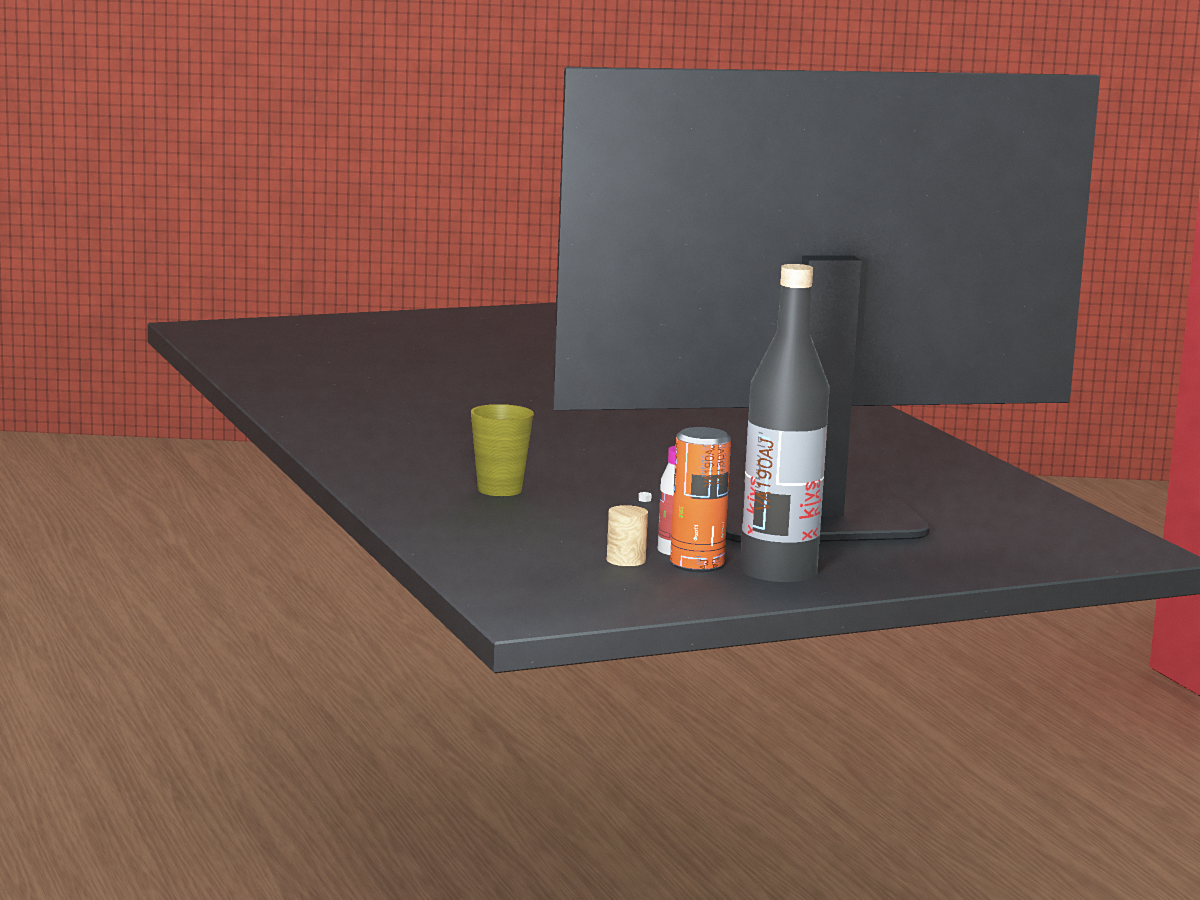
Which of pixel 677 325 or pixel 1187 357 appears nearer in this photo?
pixel 677 325

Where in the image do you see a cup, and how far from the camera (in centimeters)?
(501, 447), 258.2 centimeters

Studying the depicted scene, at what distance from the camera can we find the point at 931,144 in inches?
97.93

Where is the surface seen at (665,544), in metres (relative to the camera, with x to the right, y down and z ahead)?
(0.065, 0.094, 2.430)

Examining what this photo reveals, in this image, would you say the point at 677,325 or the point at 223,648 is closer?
the point at 677,325

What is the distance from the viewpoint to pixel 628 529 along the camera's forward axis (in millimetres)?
2380

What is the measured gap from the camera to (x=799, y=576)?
2365 mm

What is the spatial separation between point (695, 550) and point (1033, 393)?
0.452 m

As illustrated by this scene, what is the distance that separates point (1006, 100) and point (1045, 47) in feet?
9.107

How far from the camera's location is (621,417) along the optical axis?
2942 millimetres

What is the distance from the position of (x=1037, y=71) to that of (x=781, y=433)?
306.2cm

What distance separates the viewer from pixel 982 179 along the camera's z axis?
250.9cm

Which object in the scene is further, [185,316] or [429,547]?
[185,316]

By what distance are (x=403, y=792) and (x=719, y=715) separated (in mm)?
599

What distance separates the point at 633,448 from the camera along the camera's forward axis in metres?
2.809

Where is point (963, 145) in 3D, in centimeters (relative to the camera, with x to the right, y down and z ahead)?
(37.0, -31.0, 249.5)

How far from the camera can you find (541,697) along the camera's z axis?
13.128 ft

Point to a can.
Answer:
[700,499]

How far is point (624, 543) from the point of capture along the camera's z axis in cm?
238.4
